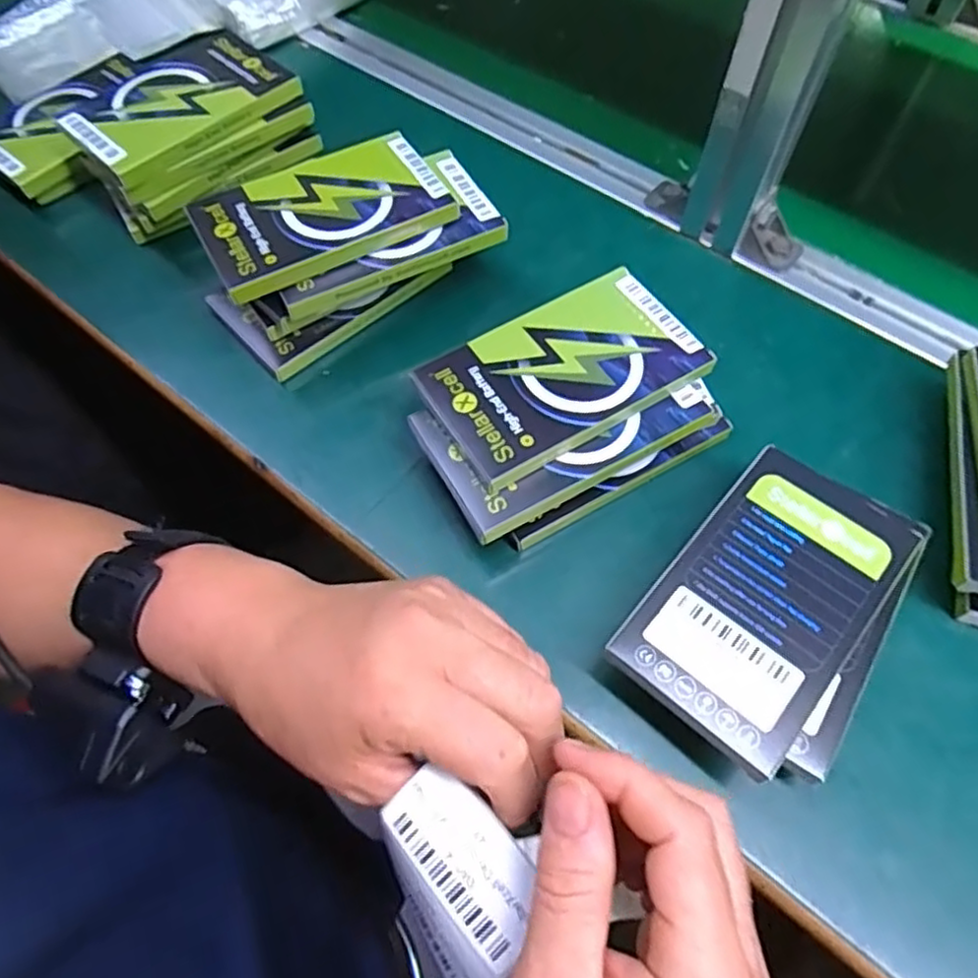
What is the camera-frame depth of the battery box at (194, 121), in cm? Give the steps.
Opposite edges: (87, 156), (263, 54)
Physical size across the line of sight ~ 12.9 cm
Apparent size = sqrt((263 - 87)**2 + (156 - 54)**2) = 203 px
Focal length ~ 680 px
Distance from the camera = focal length * physical size / apparent size = 680 * 12.9 / 203 = 43.2 cm
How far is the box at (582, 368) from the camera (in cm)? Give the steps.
Opposite edges: (450, 433), (668, 309)
Physical size across the line of sight ~ 12.7 cm
Apparent size = sqrt((668 - 450)**2 + (433 - 309)**2) = 251 px
Distance from the camera = focal length * physical size / apparent size = 680 * 12.7 / 251 = 34.4 cm
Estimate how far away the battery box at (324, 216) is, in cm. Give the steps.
Opposite edges: (209, 260), (431, 168)
Physical size across the line of sight ~ 13.7 cm
Apparent size = sqrt((431 - 209)**2 + (260 - 168)**2) = 240 px
Distance from the camera = focal length * physical size / apparent size = 680 * 13.7 / 240 = 38.8 cm
